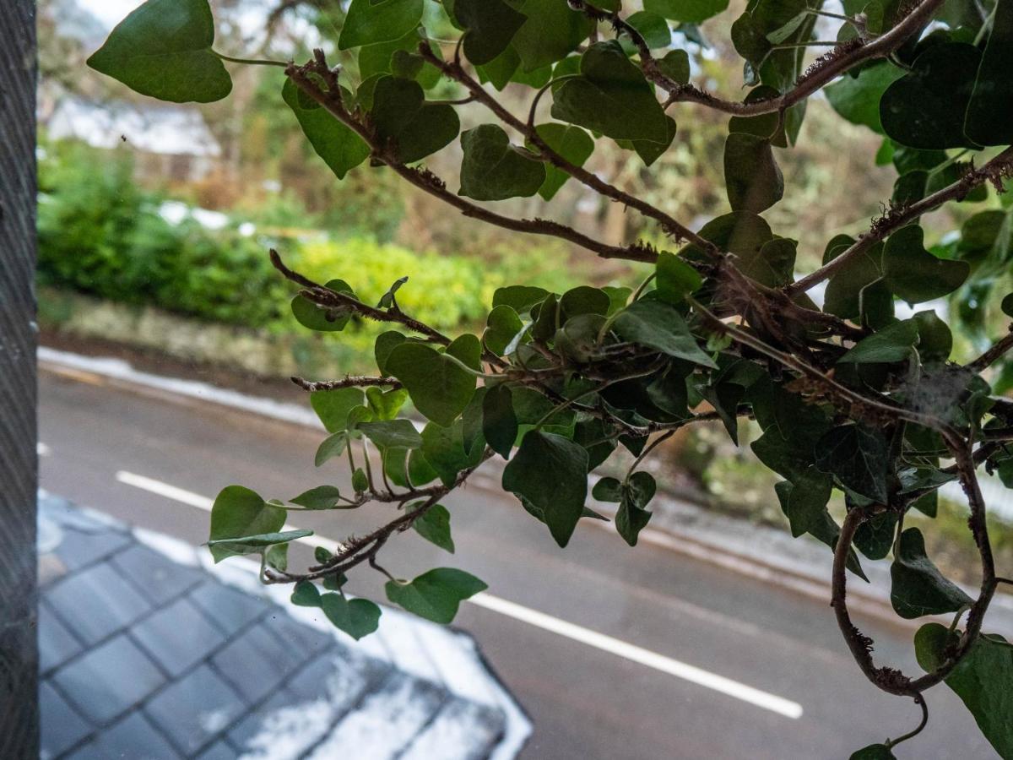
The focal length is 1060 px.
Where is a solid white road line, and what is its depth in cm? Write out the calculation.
Position in the image: (536, 617)
Edge pixels: (116, 475), (799, 713)
Span in the image = sqrt((799 - 116)^2 + (713 - 475)^2) = 723 px
True span ≈ 330.0 cm
Distance = focal length * true span / span in the image = 1060 * 330.0 / 723 = 483.8 cm
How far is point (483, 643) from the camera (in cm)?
468.4
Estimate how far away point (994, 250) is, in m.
3.701
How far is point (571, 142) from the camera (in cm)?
311.1
